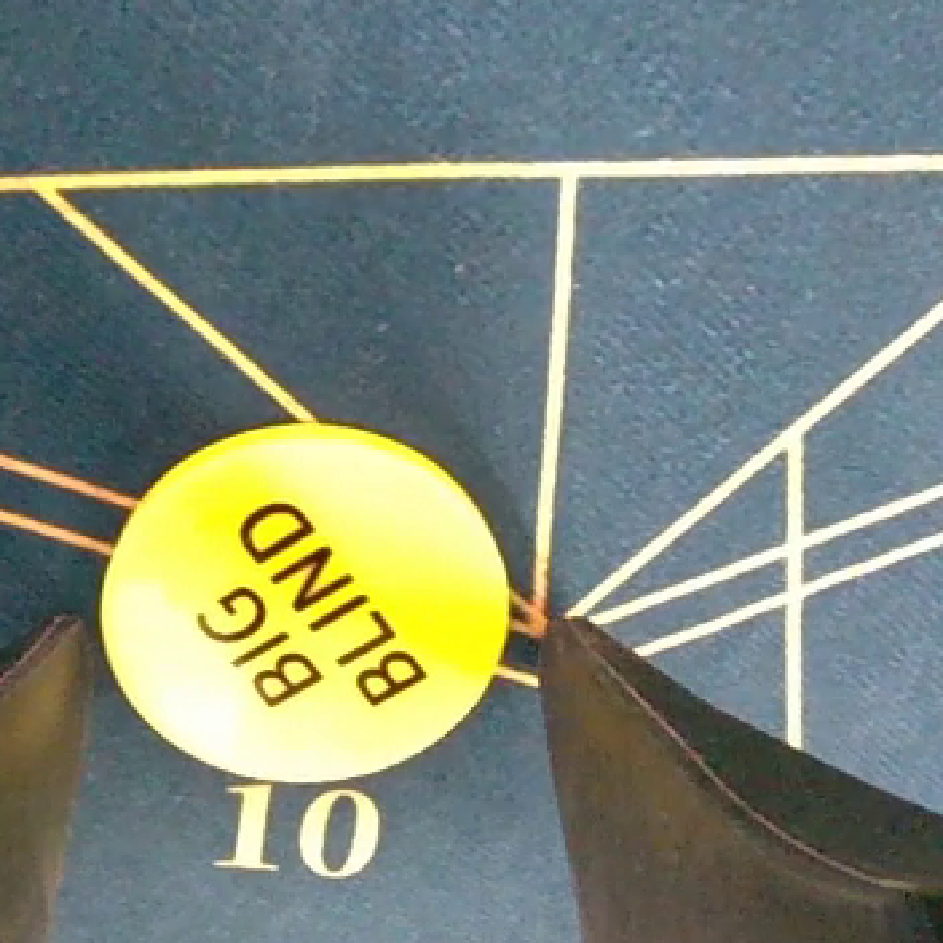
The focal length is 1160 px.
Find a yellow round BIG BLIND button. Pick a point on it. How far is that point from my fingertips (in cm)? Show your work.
Where the fingertips would meet: pixel (320, 629), depth ≈ 14.9 cm
Yellow round BIG BLIND button: pixel (304, 579), depth ≈ 13.5 cm
Forward = object depth − fingertip depth = 13.5 − 14.9 = -1.4 cm
Right of the fingertips ≈ -0.2 cm
Down from the fingertips ≈ -0.7 cm
Total distance = √(forward² + right² + down²) = √((-1.4)² + (-0.2)² + (-0.7)²) = 1.6 cm
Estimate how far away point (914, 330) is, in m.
0.14
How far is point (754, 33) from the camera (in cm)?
12.0
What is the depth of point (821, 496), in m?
0.14
